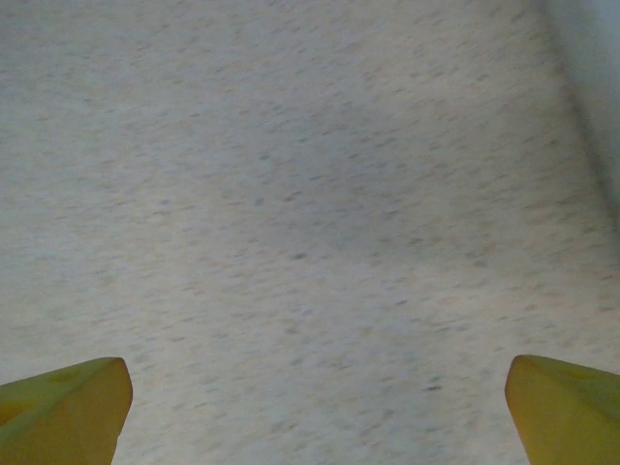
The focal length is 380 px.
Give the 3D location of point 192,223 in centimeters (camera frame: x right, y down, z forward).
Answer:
(-8.0, -0.9, 25.6)

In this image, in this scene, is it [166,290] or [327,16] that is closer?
[166,290]

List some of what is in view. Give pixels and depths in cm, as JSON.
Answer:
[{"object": "pale wall", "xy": [596, 68], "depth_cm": 16.7}]

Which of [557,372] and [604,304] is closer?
[557,372]

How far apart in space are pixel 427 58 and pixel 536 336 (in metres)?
0.179

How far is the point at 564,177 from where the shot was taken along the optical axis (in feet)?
0.669

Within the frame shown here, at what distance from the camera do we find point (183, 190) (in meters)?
0.265

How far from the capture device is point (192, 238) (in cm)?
25.3

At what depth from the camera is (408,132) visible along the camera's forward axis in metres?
0.235

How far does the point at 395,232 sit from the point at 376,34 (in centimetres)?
14.4

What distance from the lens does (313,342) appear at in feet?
0.702

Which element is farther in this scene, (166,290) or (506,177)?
(166,290)

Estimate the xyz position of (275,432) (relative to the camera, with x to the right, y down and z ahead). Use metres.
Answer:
(-0.020, 0.107, 0.206)

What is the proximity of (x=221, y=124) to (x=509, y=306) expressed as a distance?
0.218m

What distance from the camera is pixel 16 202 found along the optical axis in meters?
0.304

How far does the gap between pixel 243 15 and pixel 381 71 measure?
128 mm

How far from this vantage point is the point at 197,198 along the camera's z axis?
261 millimetres

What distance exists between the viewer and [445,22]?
9.82 inches
